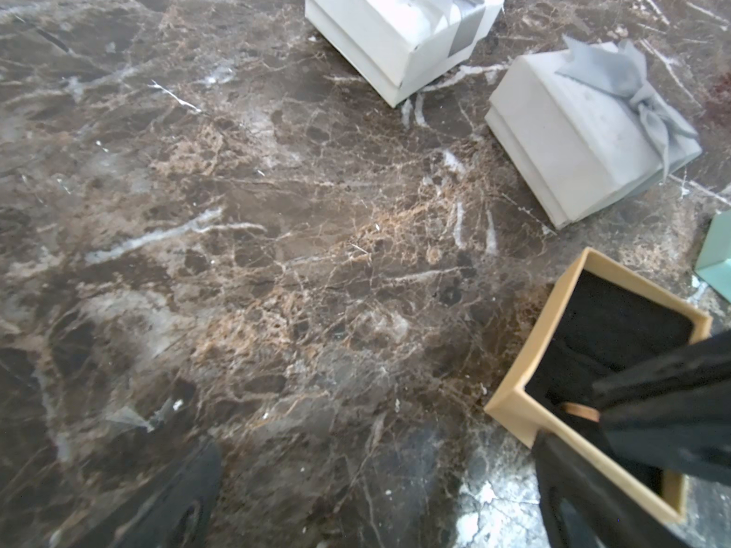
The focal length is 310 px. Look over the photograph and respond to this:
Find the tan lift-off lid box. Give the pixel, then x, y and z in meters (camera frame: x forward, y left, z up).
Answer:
[518,408], at (0.100, -0.050, -0.041)

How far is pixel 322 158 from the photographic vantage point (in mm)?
148

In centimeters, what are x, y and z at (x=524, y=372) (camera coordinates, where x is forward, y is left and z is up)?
(10.1, -5.2, -3.0)

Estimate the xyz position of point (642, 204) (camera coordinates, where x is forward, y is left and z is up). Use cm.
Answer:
(18.1, -16.5, 3.9)

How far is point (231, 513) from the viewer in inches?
3.84

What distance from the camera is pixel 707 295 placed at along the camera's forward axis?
167 mm

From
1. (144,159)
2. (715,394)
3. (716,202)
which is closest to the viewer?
(715,394)

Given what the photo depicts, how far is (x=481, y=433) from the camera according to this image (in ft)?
0.391

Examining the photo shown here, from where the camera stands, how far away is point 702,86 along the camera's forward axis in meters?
0.243

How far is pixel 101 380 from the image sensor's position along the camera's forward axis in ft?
0.338

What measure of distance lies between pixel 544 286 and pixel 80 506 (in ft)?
0.605

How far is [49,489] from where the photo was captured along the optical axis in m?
0.092

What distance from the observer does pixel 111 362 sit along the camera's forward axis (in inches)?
4.14

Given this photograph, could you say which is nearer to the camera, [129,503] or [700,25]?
[129,503]

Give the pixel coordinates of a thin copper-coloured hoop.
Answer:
[581,412]

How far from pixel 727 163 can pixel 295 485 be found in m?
0.330

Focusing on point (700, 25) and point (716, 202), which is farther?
point (700, 25)

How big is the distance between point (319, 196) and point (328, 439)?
9.2 centimetres

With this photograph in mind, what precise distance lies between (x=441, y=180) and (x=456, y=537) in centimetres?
13.8
